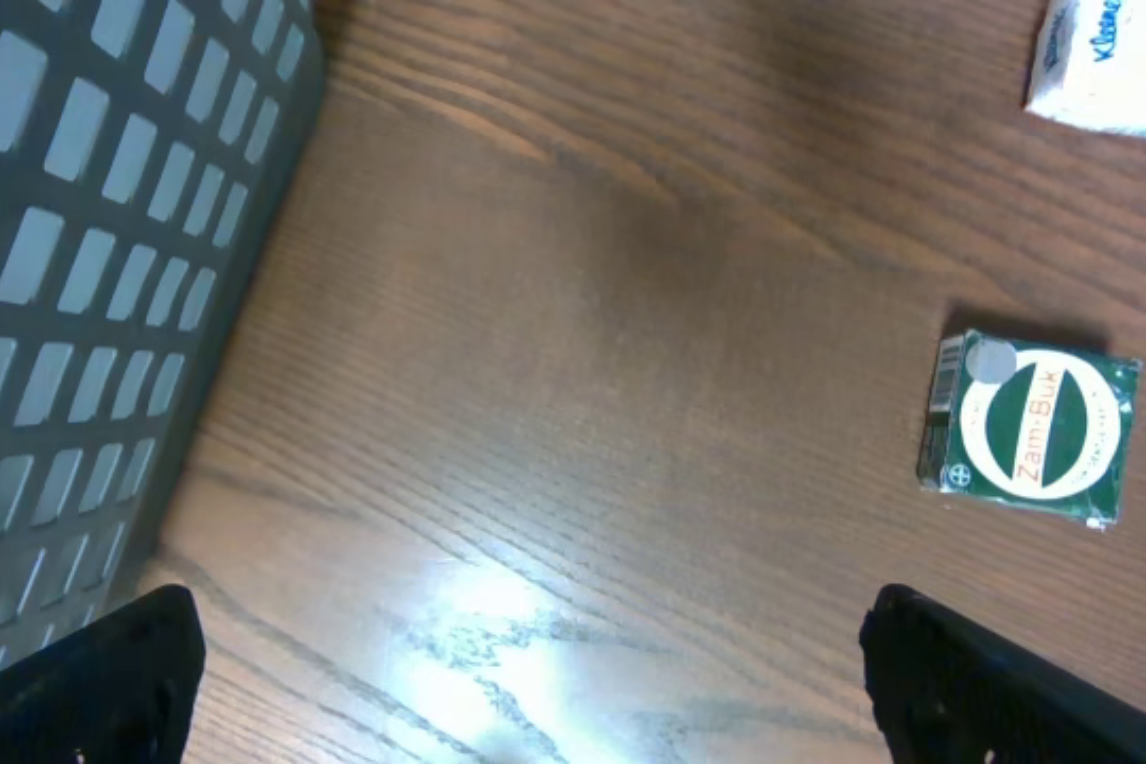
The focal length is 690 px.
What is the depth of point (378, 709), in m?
0.307
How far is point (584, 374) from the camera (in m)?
0.303
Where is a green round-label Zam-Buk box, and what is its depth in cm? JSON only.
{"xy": [1032, 402], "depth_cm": 25.7}
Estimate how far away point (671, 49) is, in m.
0.306
